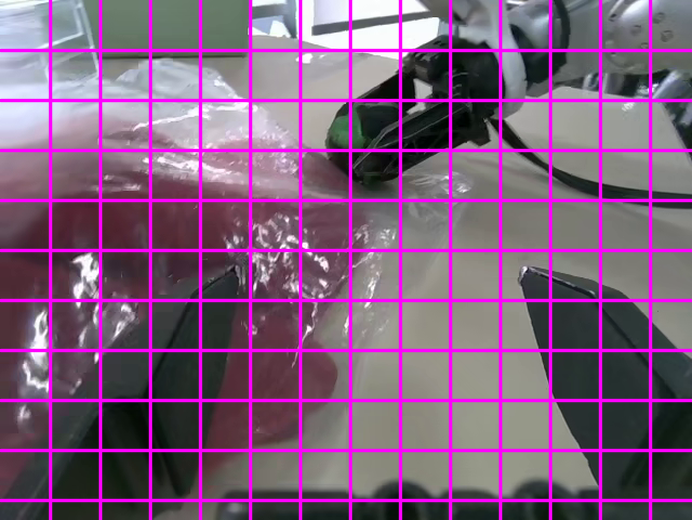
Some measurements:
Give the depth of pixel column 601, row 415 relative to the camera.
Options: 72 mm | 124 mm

72 mm

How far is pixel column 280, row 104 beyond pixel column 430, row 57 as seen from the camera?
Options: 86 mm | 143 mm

143 mm

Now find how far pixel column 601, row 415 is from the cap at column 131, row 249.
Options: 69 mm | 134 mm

134 mm

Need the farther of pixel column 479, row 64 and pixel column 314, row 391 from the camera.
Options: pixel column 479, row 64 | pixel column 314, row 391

pixel column 479, row 64

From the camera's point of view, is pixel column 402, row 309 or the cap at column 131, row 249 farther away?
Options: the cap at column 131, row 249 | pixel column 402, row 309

pixel column 402, row 309

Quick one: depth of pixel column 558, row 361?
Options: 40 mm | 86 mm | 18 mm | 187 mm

86 mm

